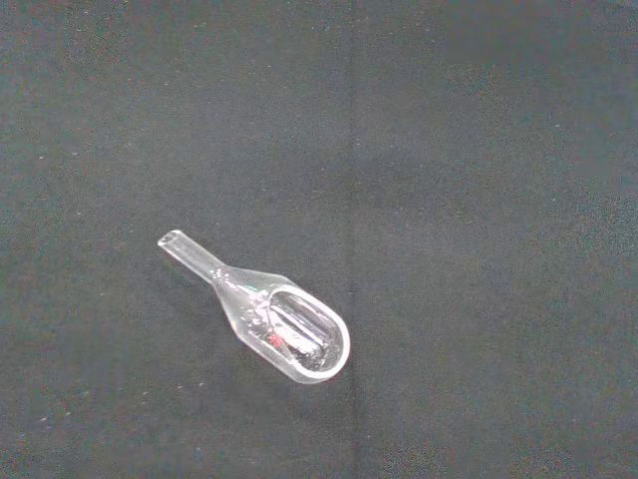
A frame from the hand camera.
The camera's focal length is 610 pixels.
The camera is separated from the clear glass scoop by 28 cm.
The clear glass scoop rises 3 cm from the work surface.
